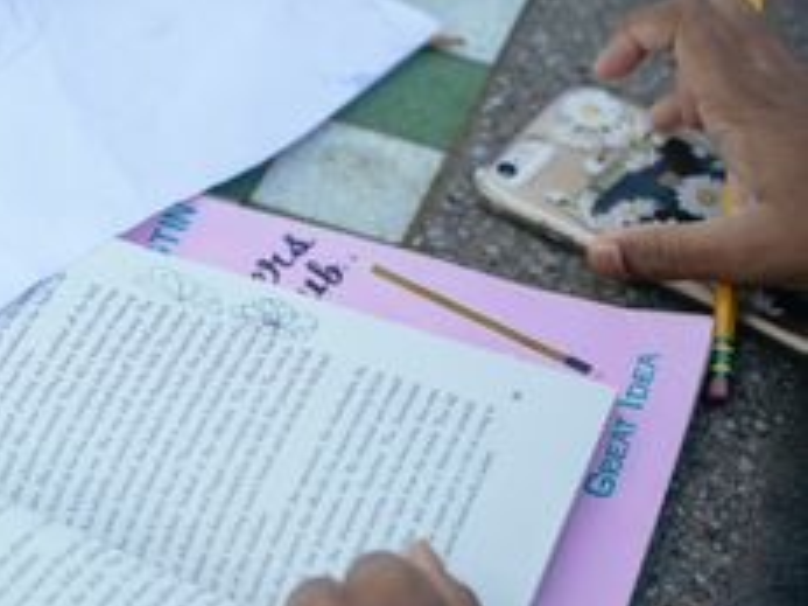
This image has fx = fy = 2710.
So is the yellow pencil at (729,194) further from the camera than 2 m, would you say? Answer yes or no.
No
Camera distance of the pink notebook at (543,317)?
~76.1 cm
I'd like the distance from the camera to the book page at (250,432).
~71.7 cm
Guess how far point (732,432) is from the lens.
~74.4 cm
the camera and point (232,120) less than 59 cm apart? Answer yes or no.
No
